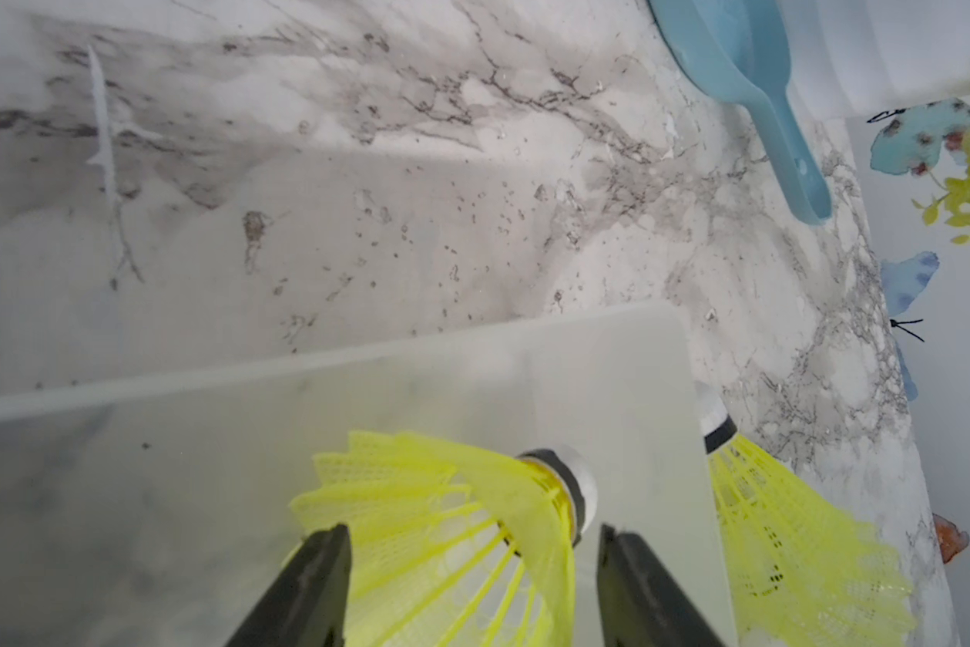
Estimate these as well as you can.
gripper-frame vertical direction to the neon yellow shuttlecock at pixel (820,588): down
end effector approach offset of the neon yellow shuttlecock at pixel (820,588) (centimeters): 6.1
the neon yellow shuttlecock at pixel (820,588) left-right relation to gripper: right
